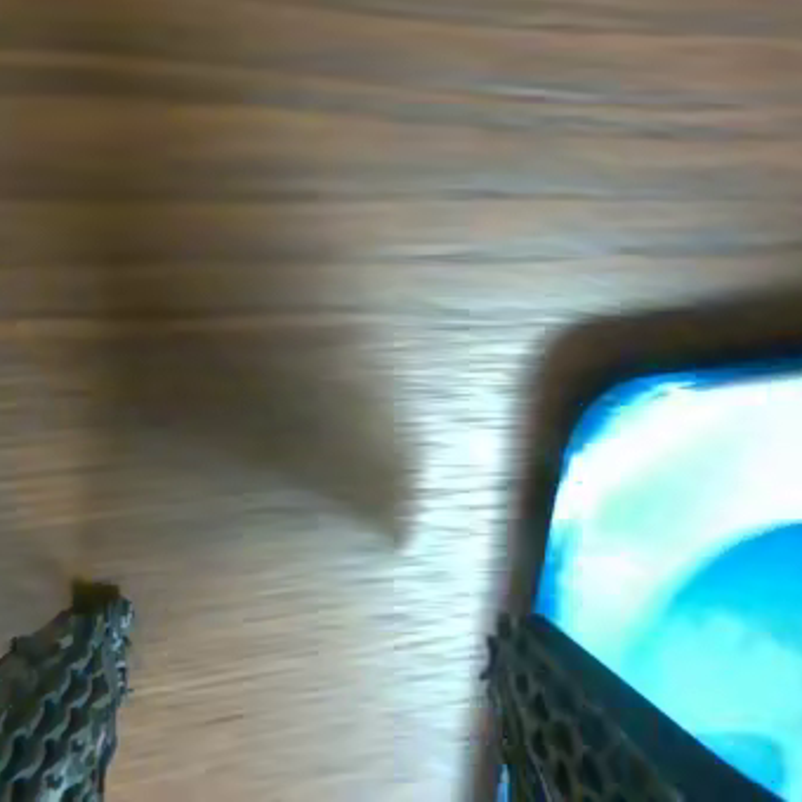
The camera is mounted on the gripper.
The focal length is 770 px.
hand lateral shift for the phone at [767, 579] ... 2.8 inches right
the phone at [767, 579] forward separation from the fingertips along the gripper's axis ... 0.8 inches
